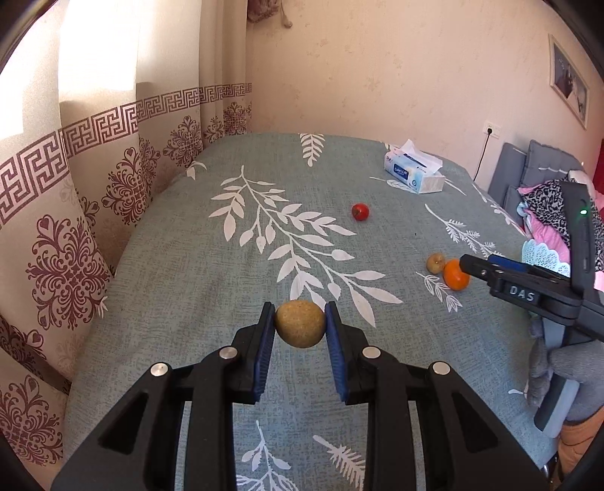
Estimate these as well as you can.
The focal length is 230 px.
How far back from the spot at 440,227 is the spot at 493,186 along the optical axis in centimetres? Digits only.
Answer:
87.0
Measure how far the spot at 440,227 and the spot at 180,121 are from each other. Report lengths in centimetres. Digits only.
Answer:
59.7
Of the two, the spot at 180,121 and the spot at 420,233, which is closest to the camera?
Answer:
spot at 420,233
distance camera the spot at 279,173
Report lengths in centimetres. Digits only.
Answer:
44.0
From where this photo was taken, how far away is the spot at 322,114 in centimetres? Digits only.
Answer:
105.4
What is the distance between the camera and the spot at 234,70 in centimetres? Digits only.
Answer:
60.5
